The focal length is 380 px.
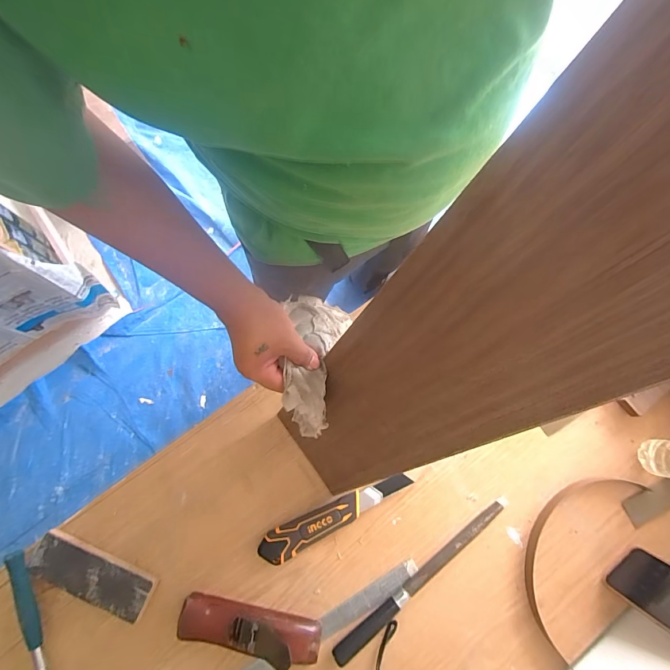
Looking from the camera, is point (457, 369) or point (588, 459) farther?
point (588, 459)

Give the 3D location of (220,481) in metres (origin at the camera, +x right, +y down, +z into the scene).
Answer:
(-0.178, 0.228, 0.585)

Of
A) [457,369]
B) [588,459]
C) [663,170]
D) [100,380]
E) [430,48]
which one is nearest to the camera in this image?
[663,170]

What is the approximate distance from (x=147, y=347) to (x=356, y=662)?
1066 mm

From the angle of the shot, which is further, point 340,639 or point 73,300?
point 73,300

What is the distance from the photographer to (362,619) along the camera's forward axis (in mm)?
542

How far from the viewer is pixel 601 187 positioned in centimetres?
18.1

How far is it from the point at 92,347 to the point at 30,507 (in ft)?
1.678

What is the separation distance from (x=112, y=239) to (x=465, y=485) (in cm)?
57.8

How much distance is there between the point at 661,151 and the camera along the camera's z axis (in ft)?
0.531

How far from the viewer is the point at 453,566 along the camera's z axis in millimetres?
568

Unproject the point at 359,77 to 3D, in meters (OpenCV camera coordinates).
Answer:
(0.014, -0.149, 0.217)

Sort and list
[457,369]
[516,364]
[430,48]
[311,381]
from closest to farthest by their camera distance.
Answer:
[430,48], [516,364], [457,369], [311,381]

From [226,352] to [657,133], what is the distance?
121.2 cm

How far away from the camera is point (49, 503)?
1.152m

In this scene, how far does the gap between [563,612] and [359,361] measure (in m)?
0.521

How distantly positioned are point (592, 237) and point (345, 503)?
49.3 cm

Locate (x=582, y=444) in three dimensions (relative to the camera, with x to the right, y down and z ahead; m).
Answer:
(0.399, 0.176, 0.605)

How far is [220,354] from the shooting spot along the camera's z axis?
1.246 m

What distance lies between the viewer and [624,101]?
0.536 ft

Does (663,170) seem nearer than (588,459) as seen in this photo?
Yes

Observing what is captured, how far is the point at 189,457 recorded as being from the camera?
585 mm

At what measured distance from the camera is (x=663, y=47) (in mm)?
149
